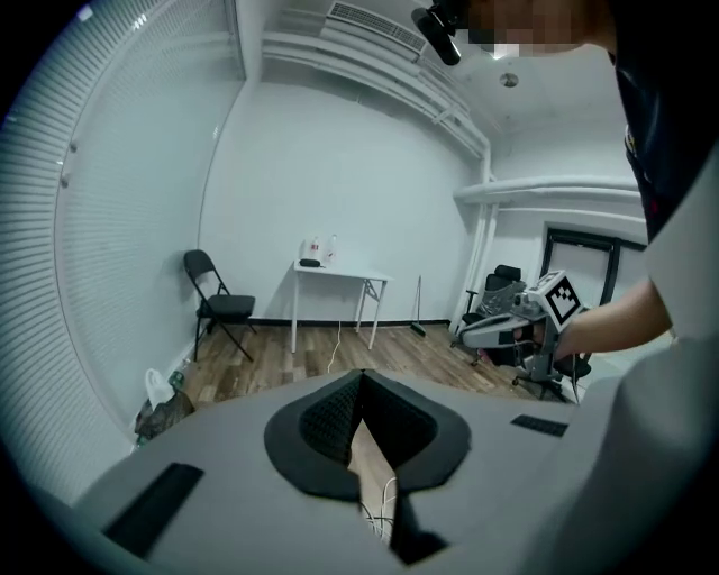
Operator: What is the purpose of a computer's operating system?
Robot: An operating system manages the computer's hardware and provides services for the programs that run on it.
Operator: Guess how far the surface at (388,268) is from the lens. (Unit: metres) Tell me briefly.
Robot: Close to 2.09 m.
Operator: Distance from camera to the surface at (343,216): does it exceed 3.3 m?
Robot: nope
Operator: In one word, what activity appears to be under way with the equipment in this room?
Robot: Testing
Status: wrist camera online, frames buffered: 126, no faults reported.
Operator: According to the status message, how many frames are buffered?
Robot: The status message reports 126 buffered frames.
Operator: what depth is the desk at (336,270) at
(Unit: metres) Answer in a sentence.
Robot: It's roughly 1.32 m from the lens.
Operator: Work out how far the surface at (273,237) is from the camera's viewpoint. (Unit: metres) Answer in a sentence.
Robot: The surface at (273,237) sits about 1.51 m away.
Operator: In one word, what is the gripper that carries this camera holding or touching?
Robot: Nothing
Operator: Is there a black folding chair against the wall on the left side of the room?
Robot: Yes, there is.
